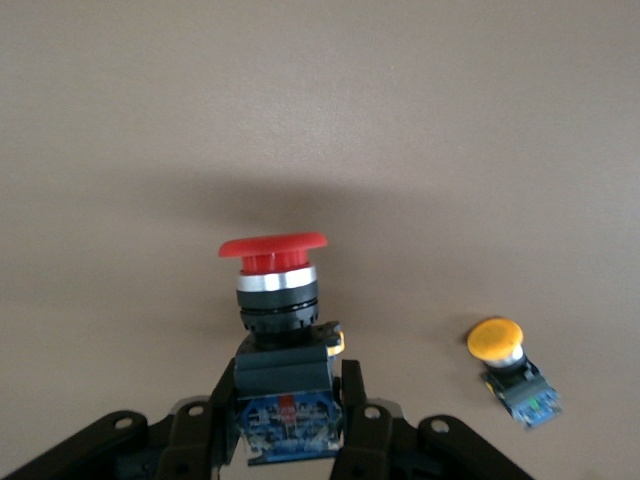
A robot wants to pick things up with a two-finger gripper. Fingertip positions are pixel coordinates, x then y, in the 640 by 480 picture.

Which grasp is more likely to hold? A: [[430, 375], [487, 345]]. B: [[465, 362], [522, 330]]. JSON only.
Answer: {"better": "B", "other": "finger_hits_object"}

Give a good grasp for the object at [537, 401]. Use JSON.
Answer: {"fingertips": [[472, 386], [538, 349]]}

